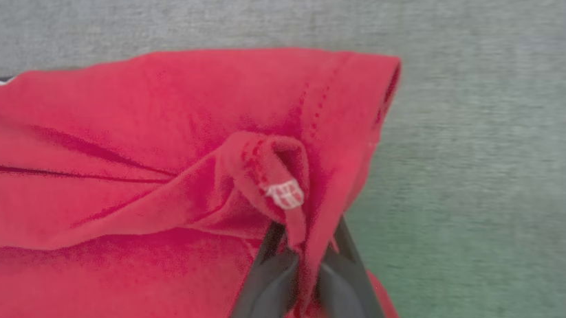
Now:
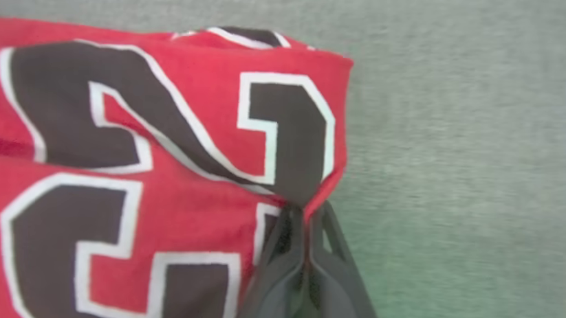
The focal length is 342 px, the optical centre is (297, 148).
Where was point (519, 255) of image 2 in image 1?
out of view
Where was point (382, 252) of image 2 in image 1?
[513, 218]
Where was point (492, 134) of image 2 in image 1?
out of view
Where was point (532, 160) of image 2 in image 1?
out of view
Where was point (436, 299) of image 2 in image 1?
out of view
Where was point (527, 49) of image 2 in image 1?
out of view
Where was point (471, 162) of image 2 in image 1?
out of view
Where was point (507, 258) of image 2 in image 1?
out of view
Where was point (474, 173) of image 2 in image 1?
out of view
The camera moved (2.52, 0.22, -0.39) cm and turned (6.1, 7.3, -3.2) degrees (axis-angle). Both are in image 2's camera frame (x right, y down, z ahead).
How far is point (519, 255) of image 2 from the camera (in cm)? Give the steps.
Match in image 1: out of view, so can't triangulate
Depth by eye: about 12.1 cm
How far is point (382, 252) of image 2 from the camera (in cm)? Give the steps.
Match in image 1: (513, 218)
Lens distortion: small
With the camera's turn undone = (513, 218) rotated by (-6.1, -7.3, 3.2) degrees = (456, 261)
Parallax in x = 456 - 382 = 74 px
Pixels from centre = 456 - 297 = 159 px
Depth = (focal length * move right - pixels from centre * move ahead) / parallax = (342 * 2.52 - 159 * (-0.39)) / 74 = (861.84 - (-62.01)) / 74 = 923.85 / 74 = 12.5 cm
